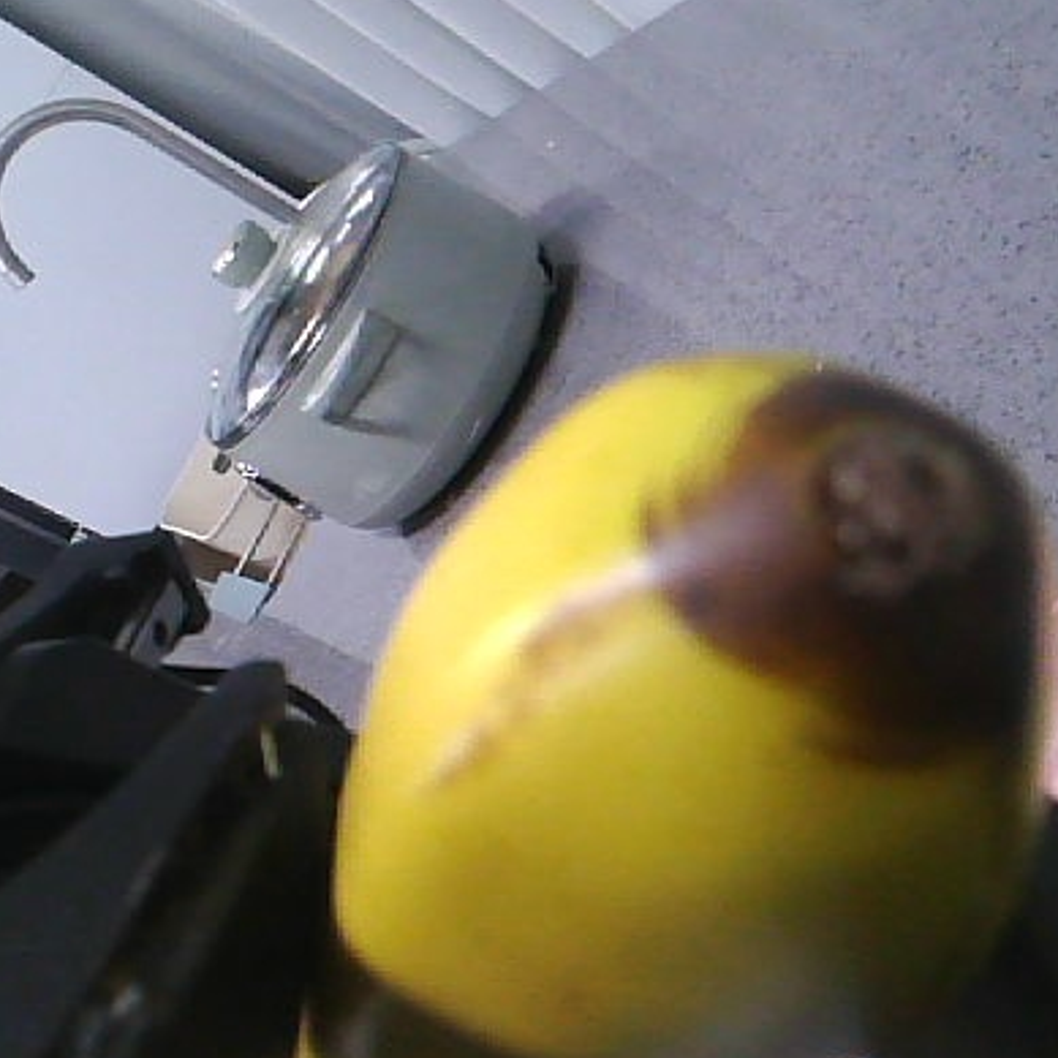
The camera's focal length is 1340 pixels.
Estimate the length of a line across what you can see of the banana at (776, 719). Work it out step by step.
Physical span: about 3.6 cm
Edge pixels: (368, 704), (1036, 729)
Span in the image = sqrt((1036 - 368)^2 + (729 - 704)^2) = 668 px
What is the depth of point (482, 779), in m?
0.07
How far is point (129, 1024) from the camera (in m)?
0.07
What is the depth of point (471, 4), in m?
1.11
